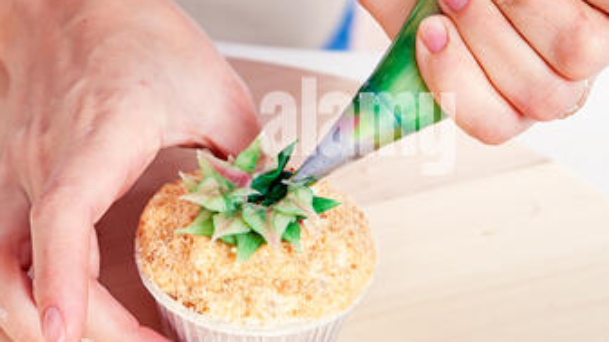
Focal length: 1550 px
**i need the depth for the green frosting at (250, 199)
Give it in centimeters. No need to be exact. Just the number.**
47

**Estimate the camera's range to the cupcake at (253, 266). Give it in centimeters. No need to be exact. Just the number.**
45

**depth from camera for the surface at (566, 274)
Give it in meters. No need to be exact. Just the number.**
0.52

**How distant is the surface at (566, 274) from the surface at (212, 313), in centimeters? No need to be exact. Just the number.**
13

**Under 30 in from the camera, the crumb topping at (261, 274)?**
yes

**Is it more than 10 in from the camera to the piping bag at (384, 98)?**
yes

